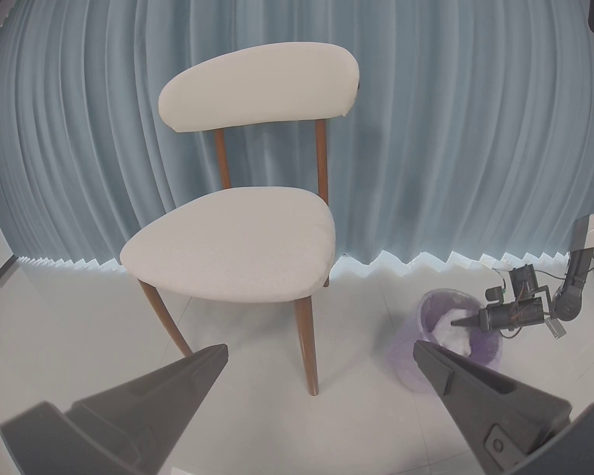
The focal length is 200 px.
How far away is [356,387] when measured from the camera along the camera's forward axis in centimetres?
45.4

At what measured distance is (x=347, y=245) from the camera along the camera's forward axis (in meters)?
0.84

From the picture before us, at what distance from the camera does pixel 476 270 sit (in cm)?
75.1

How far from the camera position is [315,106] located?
386mm

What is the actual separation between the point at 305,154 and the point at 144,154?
603 millimetres

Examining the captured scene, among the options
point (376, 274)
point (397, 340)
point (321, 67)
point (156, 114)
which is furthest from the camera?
point (376, 274)

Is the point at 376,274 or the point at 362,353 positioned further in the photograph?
the point at 376,274

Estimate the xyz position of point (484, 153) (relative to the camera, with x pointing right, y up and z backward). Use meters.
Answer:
(0.670, 0.320, -0.513)

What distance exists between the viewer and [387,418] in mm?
366

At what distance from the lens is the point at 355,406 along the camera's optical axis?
410 mm

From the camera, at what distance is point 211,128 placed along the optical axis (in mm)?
470

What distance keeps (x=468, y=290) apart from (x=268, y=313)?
0.85m

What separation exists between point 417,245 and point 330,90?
687 mm

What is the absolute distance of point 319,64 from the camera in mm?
319

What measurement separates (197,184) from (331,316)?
67.3 cm

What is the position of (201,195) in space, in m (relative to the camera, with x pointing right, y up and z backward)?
(-0.358, 0.157, -0.709)

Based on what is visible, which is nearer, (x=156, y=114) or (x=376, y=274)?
(x=156, y=114)

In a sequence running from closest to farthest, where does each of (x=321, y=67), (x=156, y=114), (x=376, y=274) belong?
(x=321, y=67) → (x=156, y=114) → (x=376, y=274)

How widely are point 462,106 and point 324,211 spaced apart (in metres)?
0.67

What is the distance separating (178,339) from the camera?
1.401ft

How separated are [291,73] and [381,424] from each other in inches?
33.26

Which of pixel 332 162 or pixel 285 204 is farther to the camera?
pixel 332 162

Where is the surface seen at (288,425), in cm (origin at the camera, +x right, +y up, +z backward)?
(-3.4, -47.5, -38.6)
